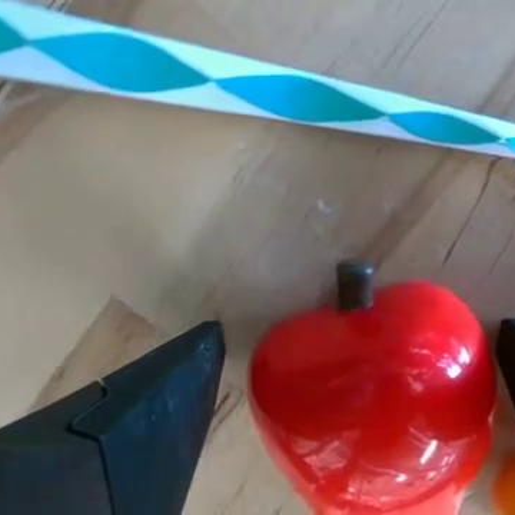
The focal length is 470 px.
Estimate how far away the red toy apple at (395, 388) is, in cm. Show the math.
Actual span ≈ 4.8 cm
Opposite edges: (249, 388), (495, 388)
Apparent span = 495 − 249 = 246 px
Depth = focal length × actual span / apparent span = 470 × 4.8 / 246 = 9.2 cm
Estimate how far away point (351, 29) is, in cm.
8.9
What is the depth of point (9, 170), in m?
0.094
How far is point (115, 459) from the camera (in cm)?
6.0
